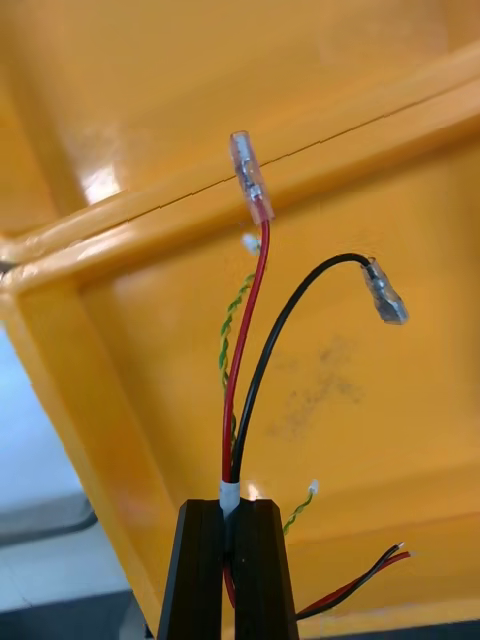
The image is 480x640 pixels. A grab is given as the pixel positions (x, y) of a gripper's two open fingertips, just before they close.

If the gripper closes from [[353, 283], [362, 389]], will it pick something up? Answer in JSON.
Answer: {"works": false, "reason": "finger_hits_object"}

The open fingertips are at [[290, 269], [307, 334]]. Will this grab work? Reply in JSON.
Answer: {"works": false, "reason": "blocked"}

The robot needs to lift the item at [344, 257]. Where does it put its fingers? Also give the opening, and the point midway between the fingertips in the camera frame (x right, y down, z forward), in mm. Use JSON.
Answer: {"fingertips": [[366, 223], [369, 338]], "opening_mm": 65, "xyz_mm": [76, -21, 220]}

